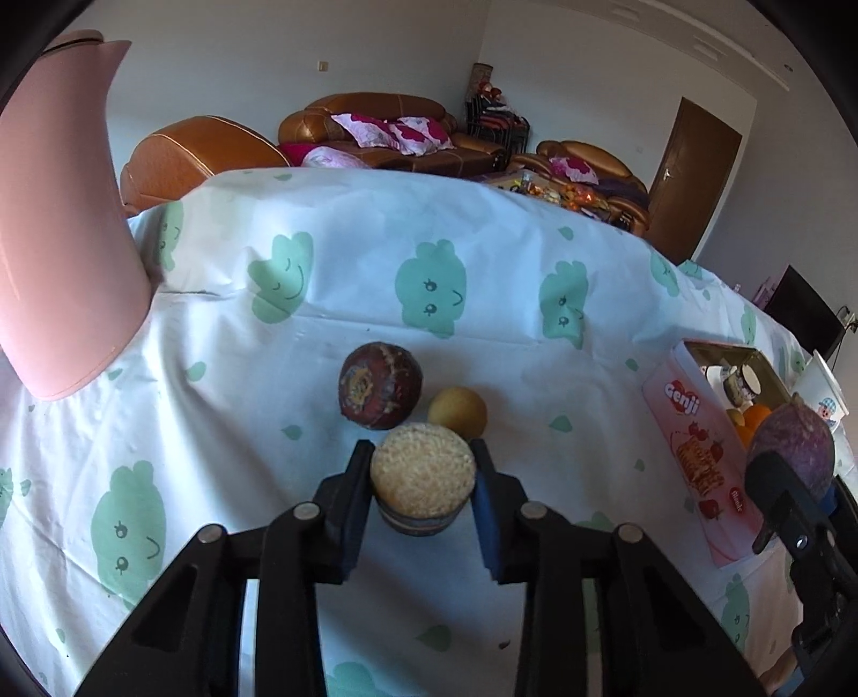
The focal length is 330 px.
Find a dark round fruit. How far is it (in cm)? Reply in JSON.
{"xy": [379, 376], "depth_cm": 12.5}
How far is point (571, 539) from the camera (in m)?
0.065
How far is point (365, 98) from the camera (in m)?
1.961
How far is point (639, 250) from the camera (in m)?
0.215
